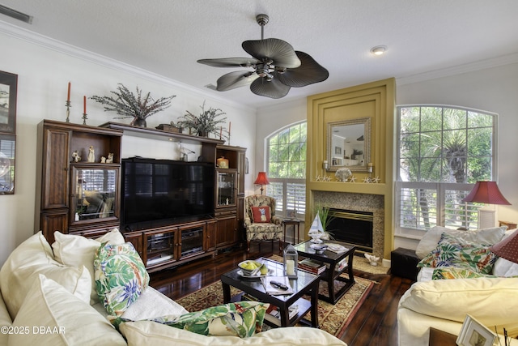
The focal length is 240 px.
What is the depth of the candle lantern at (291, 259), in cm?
228.5
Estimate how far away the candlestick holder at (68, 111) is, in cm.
279.8
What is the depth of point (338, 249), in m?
2.954
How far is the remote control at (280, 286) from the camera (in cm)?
199.2
